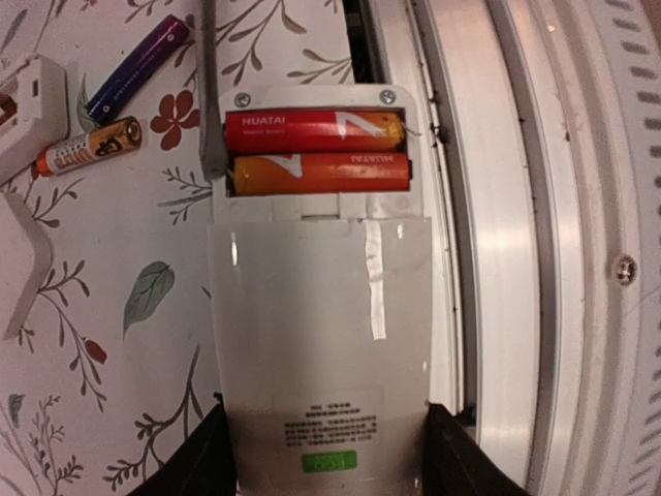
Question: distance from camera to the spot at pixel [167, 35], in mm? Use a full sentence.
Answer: The spot at pixel [167, 35] appears at a camera distance of 92 millimeters.

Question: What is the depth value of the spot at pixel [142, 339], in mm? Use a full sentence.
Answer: The range from the camera to the spot at pixel [142, 339] is 103 millimeters.

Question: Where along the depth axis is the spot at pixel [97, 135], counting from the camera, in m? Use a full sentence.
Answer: The distance between the lens and the spot at pixel [97, 135] is 0.091 meters.

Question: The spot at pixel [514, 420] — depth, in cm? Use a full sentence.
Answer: The spot at pixel [514, 420] sits 9.8 centimeters from the camera.

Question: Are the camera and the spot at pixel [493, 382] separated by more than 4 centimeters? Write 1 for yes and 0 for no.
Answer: 1

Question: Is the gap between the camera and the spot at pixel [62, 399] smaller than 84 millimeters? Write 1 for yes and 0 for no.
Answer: 0

